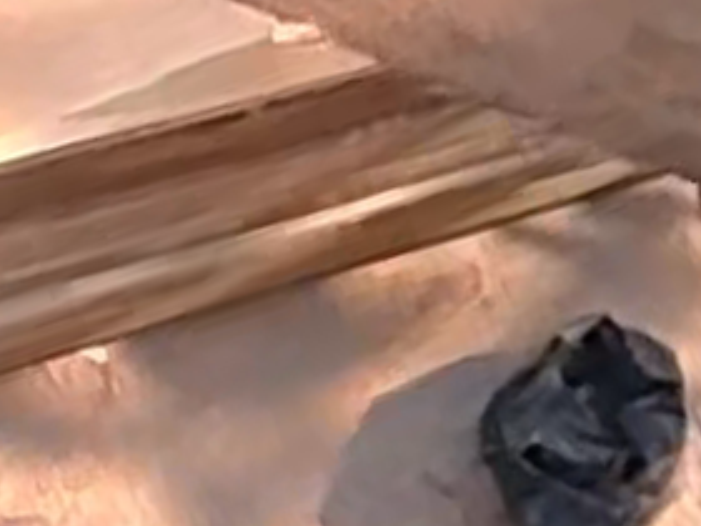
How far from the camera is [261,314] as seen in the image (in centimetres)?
147.8

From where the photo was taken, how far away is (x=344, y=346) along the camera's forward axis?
4.857 ft

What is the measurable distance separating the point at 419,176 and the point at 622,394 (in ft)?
0.850

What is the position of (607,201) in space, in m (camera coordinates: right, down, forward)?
(0.211, -0.050, 1.565)

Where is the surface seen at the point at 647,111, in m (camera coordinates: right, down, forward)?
(0.047, -0.024, 0.304)

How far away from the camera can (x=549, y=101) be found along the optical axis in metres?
0.294

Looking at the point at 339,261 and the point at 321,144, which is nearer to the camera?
the point at 321,144

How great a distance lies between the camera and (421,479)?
151.5 centimetres

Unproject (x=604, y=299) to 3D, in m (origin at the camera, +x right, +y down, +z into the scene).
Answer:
(0.208, 0.030, 1.554)

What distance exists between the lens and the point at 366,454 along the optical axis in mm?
1521

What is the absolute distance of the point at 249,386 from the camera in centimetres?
148.3

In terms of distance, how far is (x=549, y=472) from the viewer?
1423 mm

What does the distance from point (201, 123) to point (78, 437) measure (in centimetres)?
44.7

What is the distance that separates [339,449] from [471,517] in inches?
4.71

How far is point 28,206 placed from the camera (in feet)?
3.829

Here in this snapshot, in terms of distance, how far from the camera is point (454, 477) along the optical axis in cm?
151.6

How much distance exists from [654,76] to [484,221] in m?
1.221

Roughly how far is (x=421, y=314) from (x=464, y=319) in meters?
0.035

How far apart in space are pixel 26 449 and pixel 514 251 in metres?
0.428
